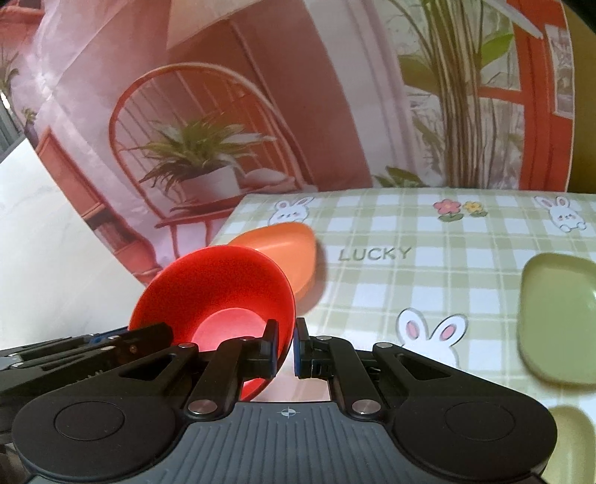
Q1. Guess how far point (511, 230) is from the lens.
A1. The depth is 0.289m.

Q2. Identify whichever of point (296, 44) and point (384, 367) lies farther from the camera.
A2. Point (296, 44), by depth.

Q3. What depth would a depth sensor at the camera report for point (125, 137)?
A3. Around 0.503m.

